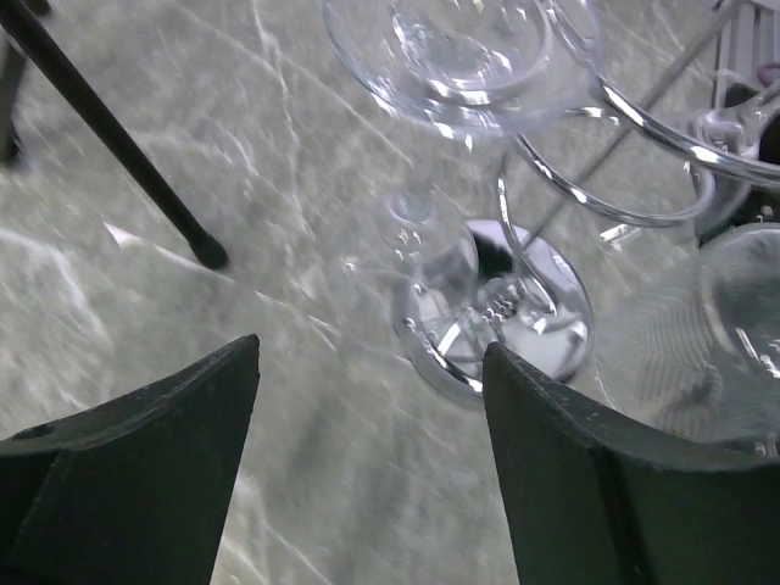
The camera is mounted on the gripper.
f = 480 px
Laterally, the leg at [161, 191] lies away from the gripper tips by 5 inches to the left.
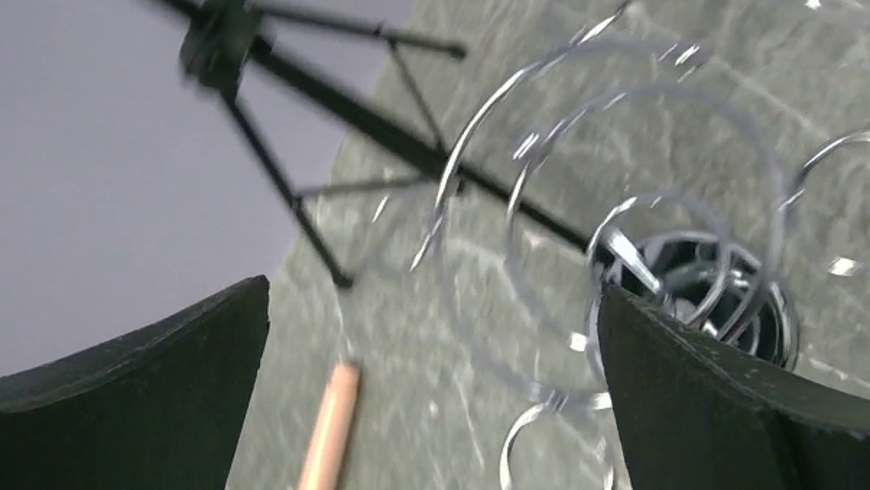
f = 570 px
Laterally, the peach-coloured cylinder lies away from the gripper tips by 5 inches to the left.
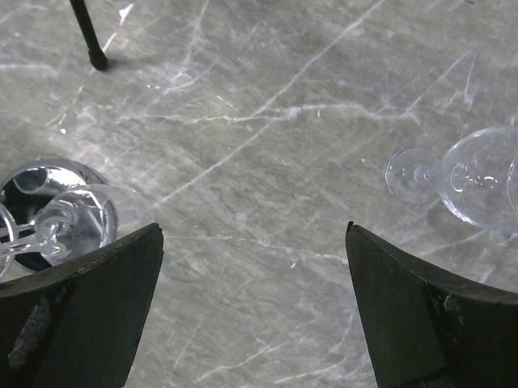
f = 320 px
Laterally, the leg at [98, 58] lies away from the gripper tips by 7 inches to the left.
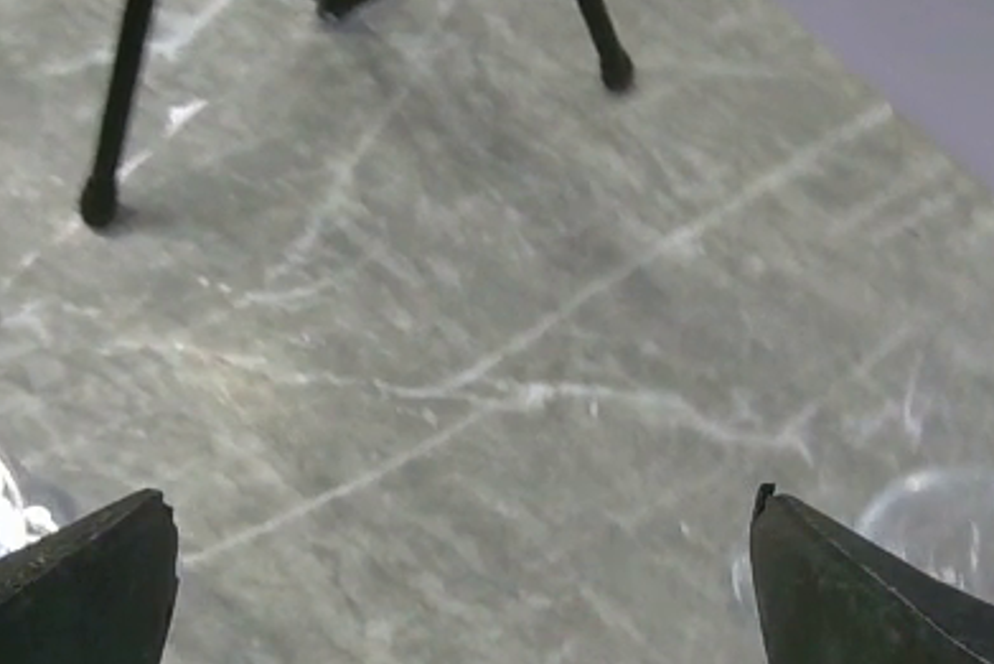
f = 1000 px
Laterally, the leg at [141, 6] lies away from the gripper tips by 5 inches to the left.
